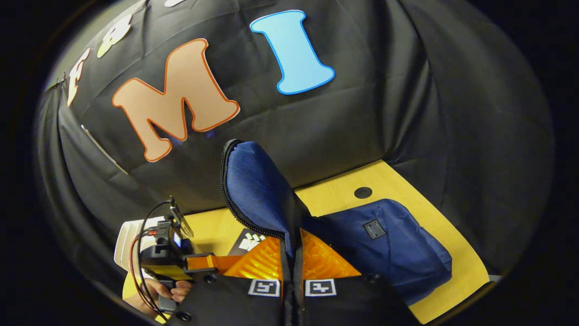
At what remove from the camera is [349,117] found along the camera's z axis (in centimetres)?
47.5

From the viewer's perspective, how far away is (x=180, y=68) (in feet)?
1.18

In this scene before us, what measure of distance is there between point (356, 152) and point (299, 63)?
35.9 centimetres

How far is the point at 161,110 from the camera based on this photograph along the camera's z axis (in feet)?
1.31

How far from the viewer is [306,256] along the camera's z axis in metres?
0.10

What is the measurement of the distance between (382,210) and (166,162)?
64.5cm

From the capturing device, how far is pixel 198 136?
1.519 ft

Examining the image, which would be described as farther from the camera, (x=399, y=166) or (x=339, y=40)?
(x=399, y=166)

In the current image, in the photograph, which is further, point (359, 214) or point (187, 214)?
point (187, 214)

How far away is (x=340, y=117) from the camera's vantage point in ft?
1.55

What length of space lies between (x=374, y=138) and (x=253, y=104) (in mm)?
397

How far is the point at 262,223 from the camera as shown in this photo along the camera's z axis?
0.383ft

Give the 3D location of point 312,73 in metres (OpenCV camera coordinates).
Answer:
(0.062, -0.276, 0.415)

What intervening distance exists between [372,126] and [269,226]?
1.659 ft

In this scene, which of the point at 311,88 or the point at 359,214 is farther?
the point at 311,88

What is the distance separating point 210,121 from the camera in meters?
0.45

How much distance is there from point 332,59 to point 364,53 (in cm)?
10.7

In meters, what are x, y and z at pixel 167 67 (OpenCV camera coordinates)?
(-0.369, -0.317, 0.347)

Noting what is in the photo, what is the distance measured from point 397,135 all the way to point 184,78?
0.71 meters

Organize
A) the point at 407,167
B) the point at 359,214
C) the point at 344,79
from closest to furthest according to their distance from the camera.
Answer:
the point at 359,214
the point at 344,79
the point at 407,167

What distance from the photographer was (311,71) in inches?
16.27

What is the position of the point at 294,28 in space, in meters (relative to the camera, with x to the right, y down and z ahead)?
(0.011, -0.439, 0.359)

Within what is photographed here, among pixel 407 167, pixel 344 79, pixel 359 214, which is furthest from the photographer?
pixel 407 167
